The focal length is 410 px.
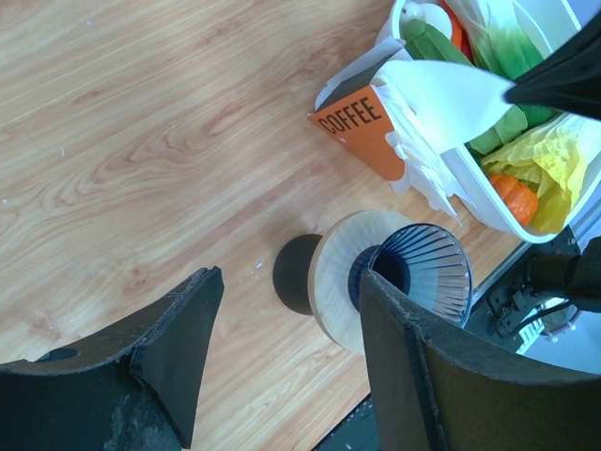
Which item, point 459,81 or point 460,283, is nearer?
point 460,283

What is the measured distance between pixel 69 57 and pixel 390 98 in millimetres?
299

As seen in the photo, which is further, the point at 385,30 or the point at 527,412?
the point at 385,30

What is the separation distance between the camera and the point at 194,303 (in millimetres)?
115

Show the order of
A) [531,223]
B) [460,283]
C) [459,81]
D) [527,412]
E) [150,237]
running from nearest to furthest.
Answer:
[527,412] → [460,283] → [459,81] → [150,237] → [531,223]

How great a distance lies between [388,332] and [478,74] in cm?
30.5

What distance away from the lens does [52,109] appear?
365 mm

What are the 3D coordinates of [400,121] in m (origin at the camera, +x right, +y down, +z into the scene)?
(0.093, -0.097, 0.383)

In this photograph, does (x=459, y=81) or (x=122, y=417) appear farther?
(x=459, y=81)

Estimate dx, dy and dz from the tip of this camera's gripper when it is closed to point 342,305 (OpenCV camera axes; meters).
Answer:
(0.038, 0.044, 0.168)

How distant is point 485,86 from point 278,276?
10.51 inches

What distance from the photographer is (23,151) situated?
35.4 centimetres

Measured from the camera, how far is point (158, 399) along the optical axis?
3.30 inches

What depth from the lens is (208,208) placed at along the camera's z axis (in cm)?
42.1

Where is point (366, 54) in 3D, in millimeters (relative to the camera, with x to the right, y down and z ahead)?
(65, -168, 401)

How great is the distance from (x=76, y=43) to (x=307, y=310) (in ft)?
1.131

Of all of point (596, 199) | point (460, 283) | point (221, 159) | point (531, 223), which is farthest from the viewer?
point (596, 199)

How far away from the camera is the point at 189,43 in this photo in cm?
41.7

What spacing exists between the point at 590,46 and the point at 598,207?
0.527 m

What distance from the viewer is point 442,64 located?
1.139 ft

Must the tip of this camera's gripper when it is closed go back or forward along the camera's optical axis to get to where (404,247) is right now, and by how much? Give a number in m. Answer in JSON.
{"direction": "forward", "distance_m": 0.172}

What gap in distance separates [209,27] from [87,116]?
0.157 metres

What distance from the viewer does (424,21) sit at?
45.1 centimetres

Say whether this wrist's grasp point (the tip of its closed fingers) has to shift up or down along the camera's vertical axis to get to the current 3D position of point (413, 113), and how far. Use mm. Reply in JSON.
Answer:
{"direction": "up", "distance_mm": 124}

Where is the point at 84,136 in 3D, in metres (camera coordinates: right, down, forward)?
(-0.203, -0.083, 0.375)

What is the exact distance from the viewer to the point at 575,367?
0.647 m

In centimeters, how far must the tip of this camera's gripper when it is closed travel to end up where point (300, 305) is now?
28.9
